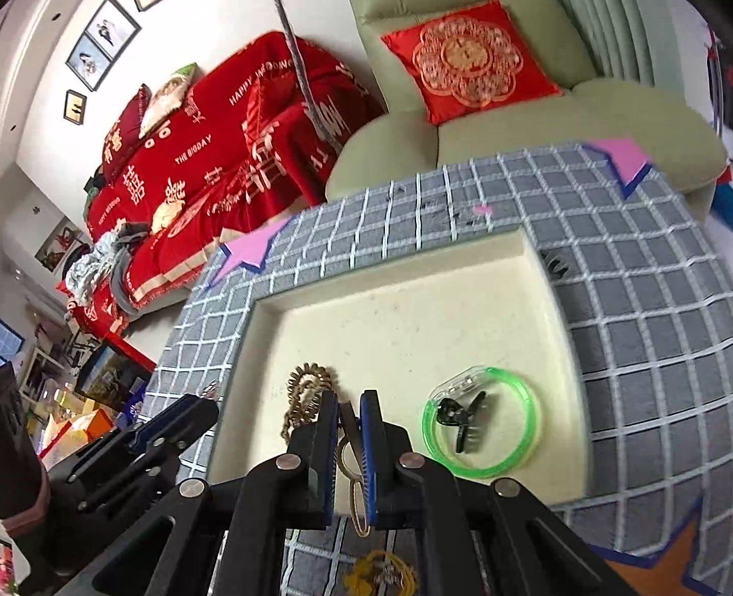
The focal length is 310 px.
For this image, is the camera closer to the black hair clip @ (x=462, y=418) or not, when compared with the cream tray @ (x=406, y=291)? Answer: yes
Quick one: depth of the spot at pixel (x=474, y=86)? Answer: about 26.1 inches
Could you estimate how far the spot at pixel (x=104, y=211) is from the camera? Answer: about 70.2 inches
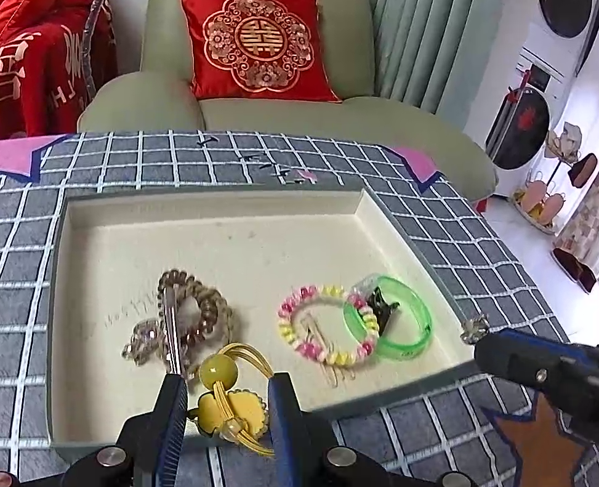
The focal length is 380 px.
For this image, is the camera closer to the cream tray @ (x=224, y=229) or not, when compared with the silver clip @ (x=172, y=336)? Answer: no
Quick one: depth of the red cushion @ (x=255, y=45)? Answer: about 36.2 inches
Could you estimate how far the spot at pixel (x=39, y=280) is from the camera? Answer: about 9.3 inches
